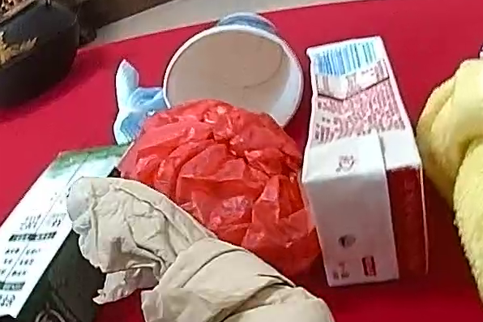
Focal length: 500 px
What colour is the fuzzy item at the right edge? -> Yellow
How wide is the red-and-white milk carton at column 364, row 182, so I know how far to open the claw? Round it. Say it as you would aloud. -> four centimetres
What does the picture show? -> Several items, including a crumpled plastic bag, a tipped cup, cartons, crumpled paper and a fuzzy cloth, sit close together on a flat surface.
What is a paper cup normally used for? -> It is used for holding drinks.
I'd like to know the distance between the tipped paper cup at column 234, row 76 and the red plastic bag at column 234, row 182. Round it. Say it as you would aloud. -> ten centimetres
